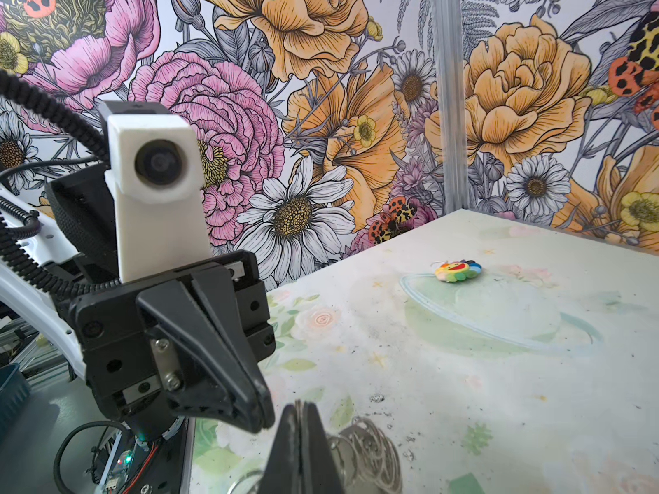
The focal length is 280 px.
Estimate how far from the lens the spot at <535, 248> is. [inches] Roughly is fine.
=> 22 in, roughly.
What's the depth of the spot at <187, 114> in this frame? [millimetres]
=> Roughly 541 mm from the viewpoint.
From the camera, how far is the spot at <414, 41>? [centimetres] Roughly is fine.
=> Somewhere near 67 cm.
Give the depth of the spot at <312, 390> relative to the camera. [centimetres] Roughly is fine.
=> I'd say 38 cm.
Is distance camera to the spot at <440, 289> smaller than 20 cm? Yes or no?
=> No
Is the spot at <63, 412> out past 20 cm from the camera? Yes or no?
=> Yes
